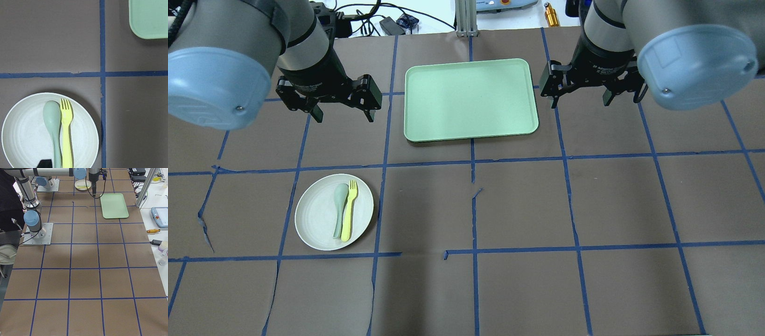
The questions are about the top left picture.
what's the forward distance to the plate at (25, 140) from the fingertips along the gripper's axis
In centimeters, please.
29.9 cm

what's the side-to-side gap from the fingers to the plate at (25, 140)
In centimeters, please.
18.3 cm to the left

